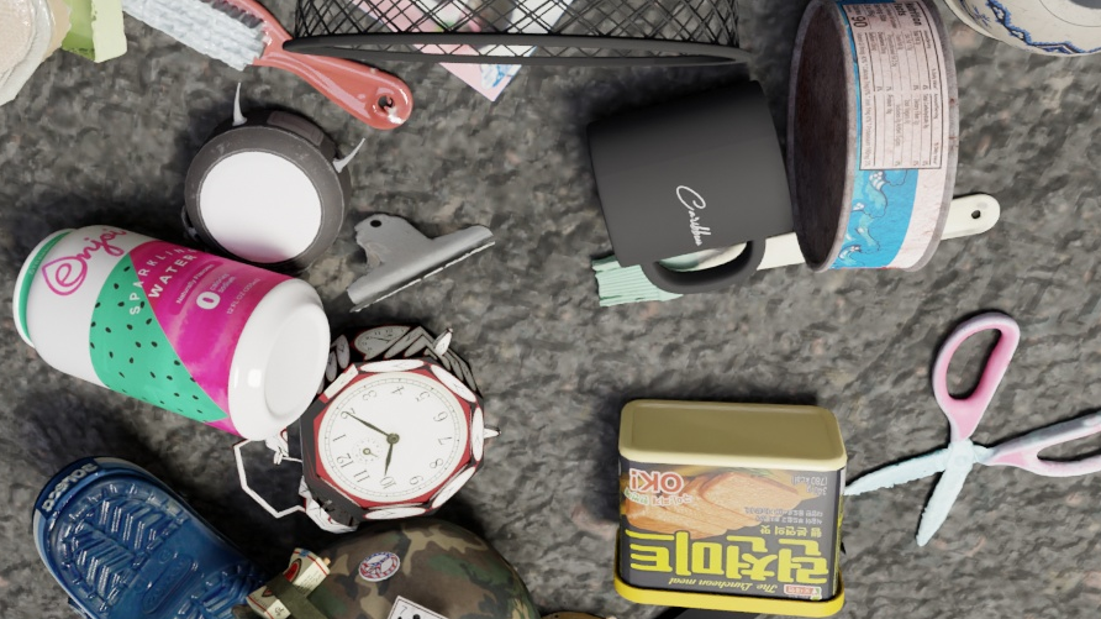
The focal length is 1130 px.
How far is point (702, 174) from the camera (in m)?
0.550
